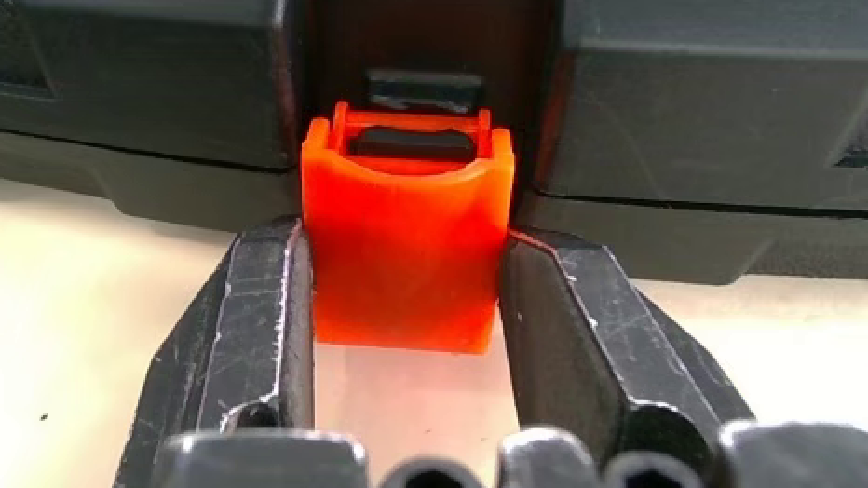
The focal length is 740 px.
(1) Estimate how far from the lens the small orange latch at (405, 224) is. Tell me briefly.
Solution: The range from the camera to the small orange latch at (405, 224) is 0.101 m.
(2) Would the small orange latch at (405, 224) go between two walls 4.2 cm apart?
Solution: yes
